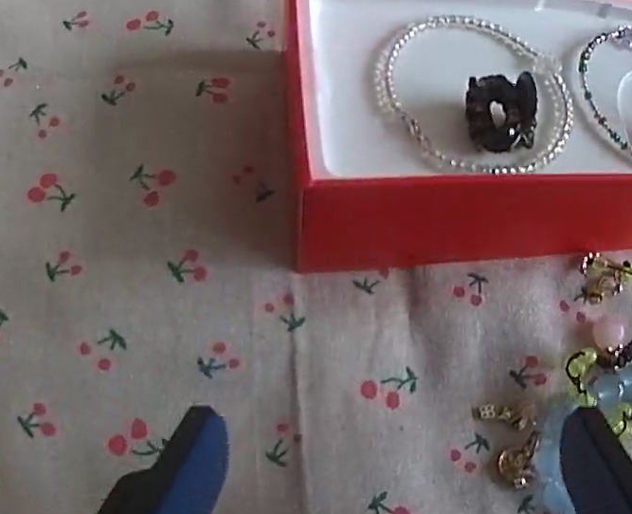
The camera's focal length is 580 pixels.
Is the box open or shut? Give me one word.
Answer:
Open
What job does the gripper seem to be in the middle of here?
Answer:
Sorting jewellery into a box
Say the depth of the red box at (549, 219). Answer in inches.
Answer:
Depth: 6.4 inches.
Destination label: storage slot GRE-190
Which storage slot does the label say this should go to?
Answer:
The label says it should go to storage slot GRE-190.
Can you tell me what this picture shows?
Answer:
A gripper hovers over a cherry-patterned cloth with an open red box holding a beaded bracelet and a small dark clip-like item, and more beaded jewellery lies at the right.
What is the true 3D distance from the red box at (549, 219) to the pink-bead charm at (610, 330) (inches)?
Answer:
~2.1 inches
